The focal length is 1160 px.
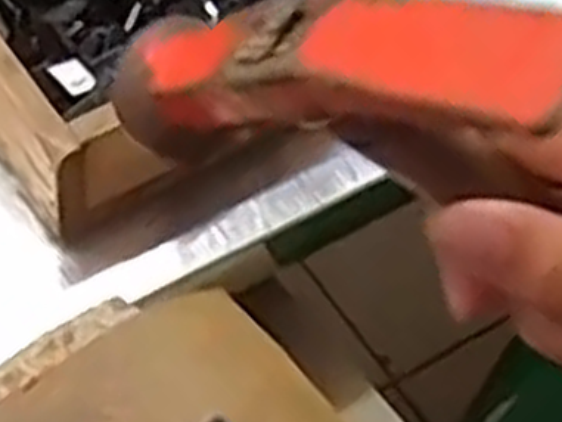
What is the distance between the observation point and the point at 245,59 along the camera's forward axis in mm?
244

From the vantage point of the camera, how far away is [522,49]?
0.658 ft

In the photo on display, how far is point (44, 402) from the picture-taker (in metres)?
0.421

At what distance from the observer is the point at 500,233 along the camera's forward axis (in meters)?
0.257

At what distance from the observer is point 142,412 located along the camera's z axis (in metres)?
0.424

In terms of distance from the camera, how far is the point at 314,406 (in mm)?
451

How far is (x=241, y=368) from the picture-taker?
0.447m

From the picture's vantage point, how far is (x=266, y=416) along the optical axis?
0.438 m
